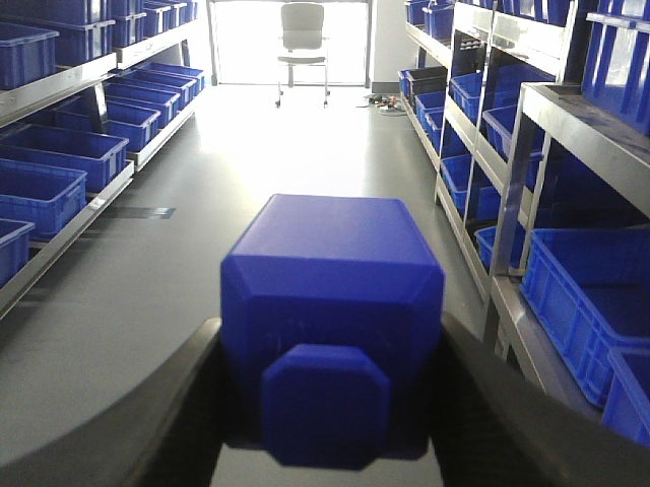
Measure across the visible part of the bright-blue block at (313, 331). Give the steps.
Physical span ≈ 4.6 cm
Opposite edges: (220, 328), (440, 336)
Span in the image = √((440 - 220)² + (336 - 328)²) = 220 px
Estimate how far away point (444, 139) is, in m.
2.571
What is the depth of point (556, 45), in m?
1.190
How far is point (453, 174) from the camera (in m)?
2.436
